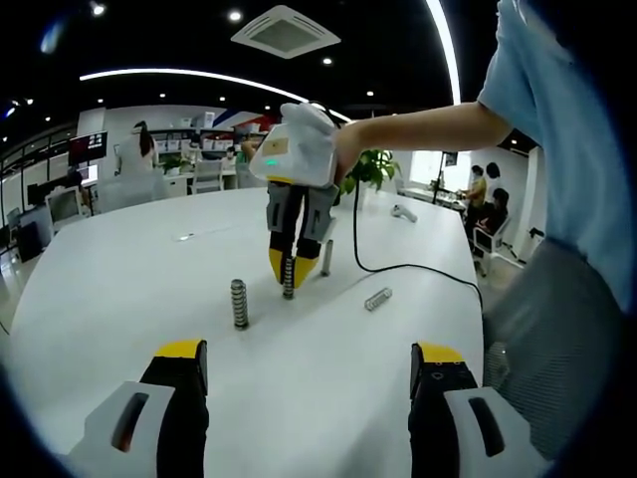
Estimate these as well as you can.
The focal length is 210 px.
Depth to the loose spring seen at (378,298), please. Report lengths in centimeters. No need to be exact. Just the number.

27

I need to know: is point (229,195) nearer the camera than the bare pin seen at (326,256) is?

No

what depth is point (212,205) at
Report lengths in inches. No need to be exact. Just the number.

29

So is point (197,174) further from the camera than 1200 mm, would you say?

Yes

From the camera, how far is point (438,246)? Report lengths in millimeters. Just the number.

536

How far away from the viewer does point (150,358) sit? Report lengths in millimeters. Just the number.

139

